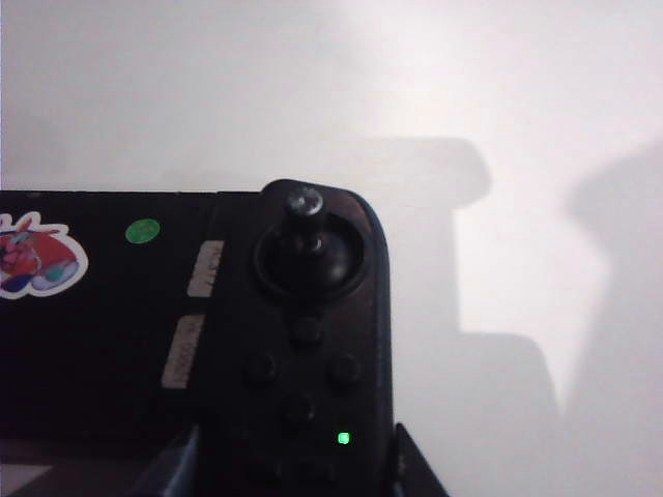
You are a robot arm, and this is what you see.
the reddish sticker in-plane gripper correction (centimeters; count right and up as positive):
[-8, 1]
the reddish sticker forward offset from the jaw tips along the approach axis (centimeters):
5
